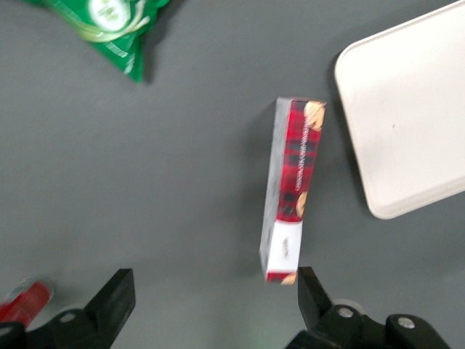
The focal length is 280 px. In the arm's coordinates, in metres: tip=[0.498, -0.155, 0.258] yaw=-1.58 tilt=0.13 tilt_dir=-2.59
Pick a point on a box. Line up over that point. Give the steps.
Box: pixel (293, 187)
Going straight down, the gripper lands at: (212, 166)
Gap right in the image ≈ 0.093 m
Gap up in the image ≈ -0.006 m
Image right, in the arm's axes = (cos(yaw), sin(yaw)) = (cos(-1.58), sin(-1.58)) = (-0.009, -1.000)
Image up, in the arm's axes = (-sin(yaw), cos(yaw)) = (1.000, -0.009)
Move = gap right · image right + gap up · image up = 0.093 · (-0.009, -1.000) + (-0.006) · (1.000, -0.009) = (-0.007, -0.093) m
New position = tip + move = (0.498, -0.155) + (-0.007, -0.093) = (0.491, -0.248) m
Length of the move = √((-0.007)² + (-0.093)²) = 0.093 m
Already lined up (within 0.02 m)? 0.093 ≥ 0.02, so no
